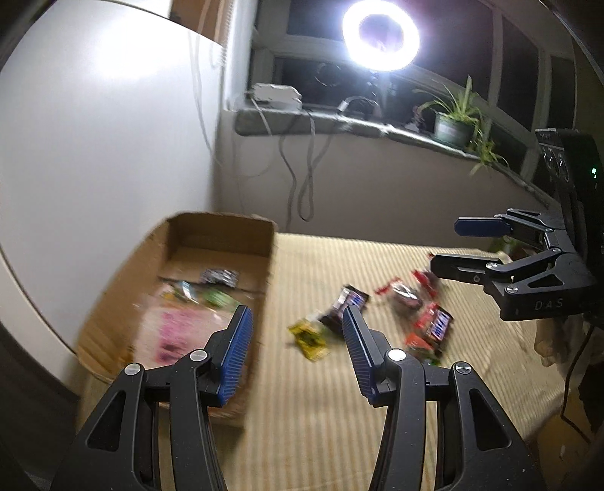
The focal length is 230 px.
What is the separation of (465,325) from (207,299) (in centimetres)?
37.4

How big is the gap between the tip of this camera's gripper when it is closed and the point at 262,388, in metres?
0.124

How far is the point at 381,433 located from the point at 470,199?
863mm

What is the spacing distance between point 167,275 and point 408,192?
2.331 ft

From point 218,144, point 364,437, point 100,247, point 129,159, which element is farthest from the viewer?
point 218,144

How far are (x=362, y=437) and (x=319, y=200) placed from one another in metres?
0.638

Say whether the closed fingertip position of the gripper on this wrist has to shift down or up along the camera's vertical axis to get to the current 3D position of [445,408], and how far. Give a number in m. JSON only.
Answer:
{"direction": "down", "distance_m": 0.020}

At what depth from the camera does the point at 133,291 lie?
0.741 ft

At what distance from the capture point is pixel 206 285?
28.5 centimetres

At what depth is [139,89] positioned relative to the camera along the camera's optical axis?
204 millimetres

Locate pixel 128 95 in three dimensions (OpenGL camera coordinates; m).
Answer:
(-0.219, 0.201, -0.188)

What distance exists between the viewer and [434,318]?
265 millimetres

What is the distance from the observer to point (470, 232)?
0.180m

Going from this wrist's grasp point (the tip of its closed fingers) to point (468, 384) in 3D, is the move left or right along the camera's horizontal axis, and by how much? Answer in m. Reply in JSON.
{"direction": "right", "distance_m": 0.057}

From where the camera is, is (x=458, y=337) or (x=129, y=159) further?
(x=458, y=337)

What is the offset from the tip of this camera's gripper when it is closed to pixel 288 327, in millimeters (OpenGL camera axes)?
(-11, -55, -131)

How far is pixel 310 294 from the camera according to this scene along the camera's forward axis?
308 millimetres

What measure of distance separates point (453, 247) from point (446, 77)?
3.868ft

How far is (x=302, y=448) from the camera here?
148 mm

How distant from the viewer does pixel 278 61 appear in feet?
3.406

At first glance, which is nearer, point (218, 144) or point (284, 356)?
point (284, 356)

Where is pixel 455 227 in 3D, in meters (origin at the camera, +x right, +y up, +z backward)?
(0.158, 0.022, -0.192)

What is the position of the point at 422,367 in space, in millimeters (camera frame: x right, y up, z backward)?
(43, -41, -65)

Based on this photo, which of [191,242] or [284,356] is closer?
[284,356]

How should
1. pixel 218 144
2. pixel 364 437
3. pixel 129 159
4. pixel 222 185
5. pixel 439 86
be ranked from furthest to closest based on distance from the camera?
pixel 439 86
pixel 222 185
pixel 218 144
pixel 129 159
pixel 364 437

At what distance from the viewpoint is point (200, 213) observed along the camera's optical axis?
12.64 inches

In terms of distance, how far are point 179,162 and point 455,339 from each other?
0.569 meters
